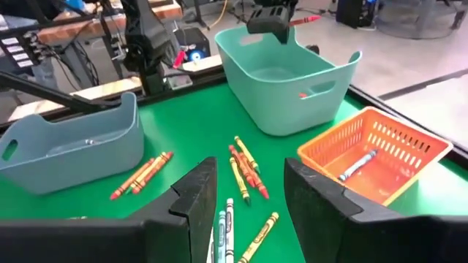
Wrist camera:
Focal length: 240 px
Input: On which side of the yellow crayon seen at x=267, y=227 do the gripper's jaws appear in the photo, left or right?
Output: left
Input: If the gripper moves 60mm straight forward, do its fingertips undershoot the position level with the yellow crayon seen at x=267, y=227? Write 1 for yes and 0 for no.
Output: 1
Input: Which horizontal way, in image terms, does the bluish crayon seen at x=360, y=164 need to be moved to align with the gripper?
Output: left
